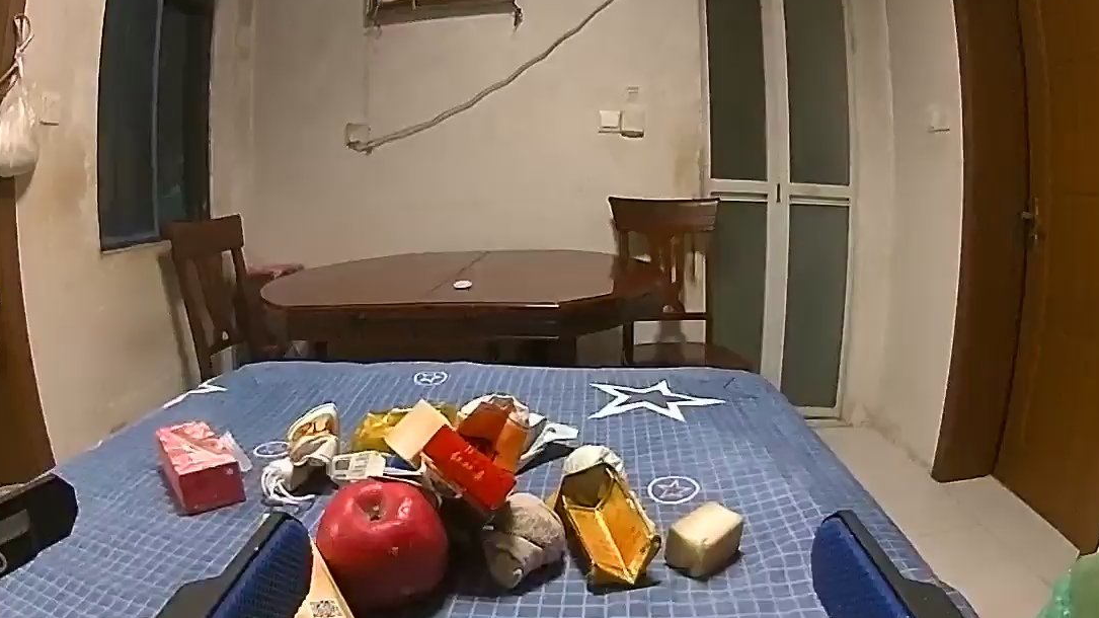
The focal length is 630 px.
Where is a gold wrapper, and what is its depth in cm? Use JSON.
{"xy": [598, 505], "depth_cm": 37.8}
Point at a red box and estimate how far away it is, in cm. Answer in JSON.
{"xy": [198, 468], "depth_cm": 40.4}
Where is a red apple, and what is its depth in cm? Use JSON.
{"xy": [384, 541], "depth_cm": 29.6}
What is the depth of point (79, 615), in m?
0.256
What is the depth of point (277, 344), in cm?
207.0
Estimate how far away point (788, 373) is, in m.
2.473
